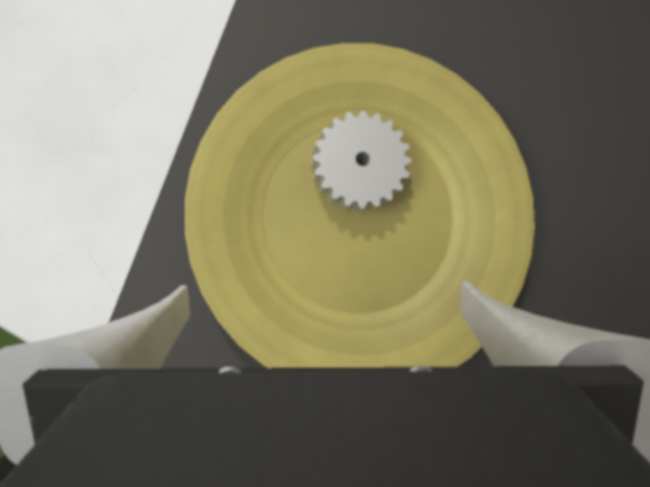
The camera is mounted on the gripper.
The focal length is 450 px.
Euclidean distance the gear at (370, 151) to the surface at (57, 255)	18.9 cm
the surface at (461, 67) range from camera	28.3 cm
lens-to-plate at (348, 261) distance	26.5 cm
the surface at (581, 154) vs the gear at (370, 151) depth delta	4.0 cm
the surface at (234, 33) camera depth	26.7 cm
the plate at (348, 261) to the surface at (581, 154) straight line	16.5 cm
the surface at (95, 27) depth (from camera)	25.8 cm
